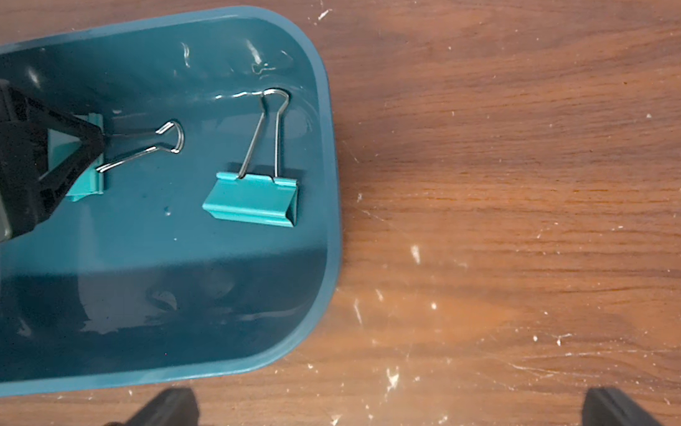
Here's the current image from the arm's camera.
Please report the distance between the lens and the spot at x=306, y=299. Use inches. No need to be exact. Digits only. 10
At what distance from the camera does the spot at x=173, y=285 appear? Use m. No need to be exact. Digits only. 0.27
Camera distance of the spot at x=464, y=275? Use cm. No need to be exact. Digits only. 25
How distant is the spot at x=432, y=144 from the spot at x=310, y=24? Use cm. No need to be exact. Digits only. 12
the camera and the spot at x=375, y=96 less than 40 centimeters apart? yes
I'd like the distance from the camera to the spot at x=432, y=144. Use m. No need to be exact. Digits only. 0.26
